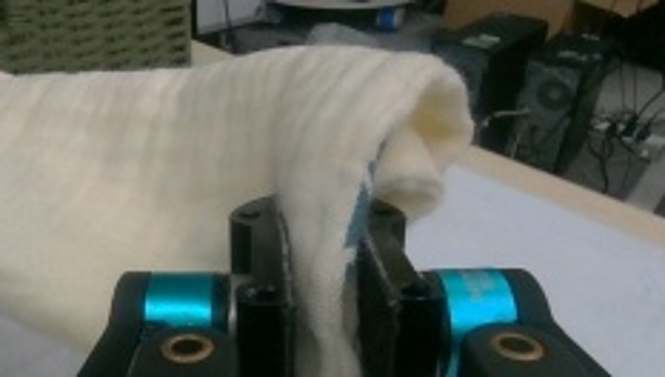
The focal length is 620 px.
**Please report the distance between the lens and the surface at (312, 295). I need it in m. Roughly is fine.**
0.09

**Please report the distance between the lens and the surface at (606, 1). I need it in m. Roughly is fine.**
2.43

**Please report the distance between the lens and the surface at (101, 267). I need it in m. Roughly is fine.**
0.15

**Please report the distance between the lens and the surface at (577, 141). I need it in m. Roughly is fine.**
1.87

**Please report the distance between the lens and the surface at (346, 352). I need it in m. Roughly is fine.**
0.09

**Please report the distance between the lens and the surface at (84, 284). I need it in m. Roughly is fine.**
0.15

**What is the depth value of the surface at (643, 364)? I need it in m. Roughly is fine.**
0.29

